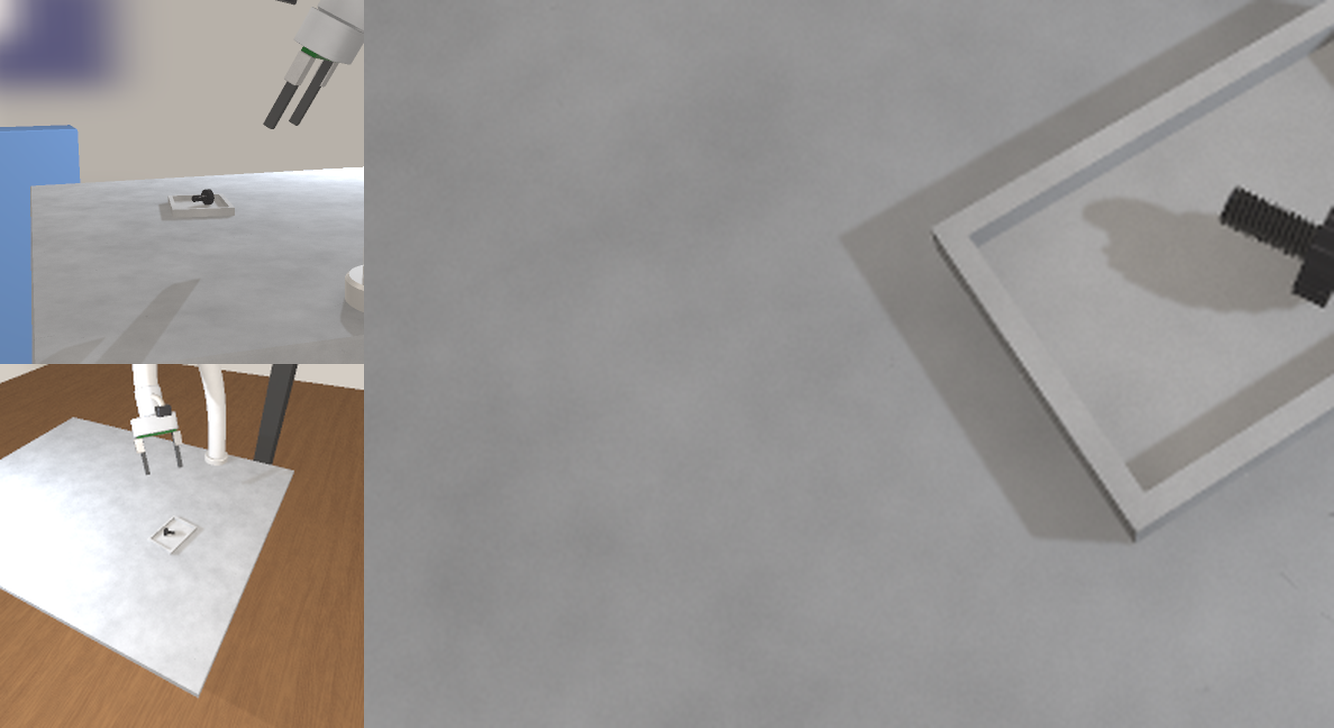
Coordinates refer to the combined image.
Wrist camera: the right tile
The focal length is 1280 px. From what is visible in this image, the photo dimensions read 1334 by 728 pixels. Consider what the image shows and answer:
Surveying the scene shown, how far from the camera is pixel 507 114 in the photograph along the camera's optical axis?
350 mm

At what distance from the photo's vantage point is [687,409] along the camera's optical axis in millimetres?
311

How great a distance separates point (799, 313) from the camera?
1.034ft

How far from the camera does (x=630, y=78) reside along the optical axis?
13.70 inches

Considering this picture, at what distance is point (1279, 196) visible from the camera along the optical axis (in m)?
0.300

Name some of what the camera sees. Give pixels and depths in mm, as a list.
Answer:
- bolt [1302, 239]: 279 mm
- tray [1209, 309]: 293 mm

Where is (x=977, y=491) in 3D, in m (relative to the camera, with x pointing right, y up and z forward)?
(0.030, -0.029, 0.291)

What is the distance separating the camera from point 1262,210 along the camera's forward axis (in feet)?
0.928

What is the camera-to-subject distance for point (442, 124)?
35.2cm

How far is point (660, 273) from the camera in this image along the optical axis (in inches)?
12.82
